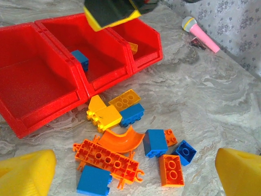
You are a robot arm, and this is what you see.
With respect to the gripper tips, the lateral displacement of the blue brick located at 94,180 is 5.4 centimeters left.
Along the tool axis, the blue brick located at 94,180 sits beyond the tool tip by 7.8 centimeters.
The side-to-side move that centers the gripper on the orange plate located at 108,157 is 4.0 centimeters left.
